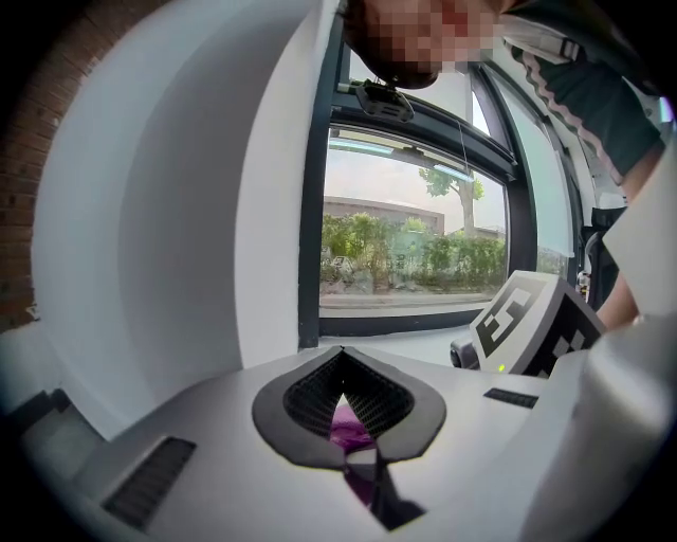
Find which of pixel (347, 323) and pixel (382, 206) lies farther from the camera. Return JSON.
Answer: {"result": "pixel (382, 206)"}
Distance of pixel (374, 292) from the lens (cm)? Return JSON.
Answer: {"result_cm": 48.7}
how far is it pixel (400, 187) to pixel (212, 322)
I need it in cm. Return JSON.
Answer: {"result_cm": 55.7}
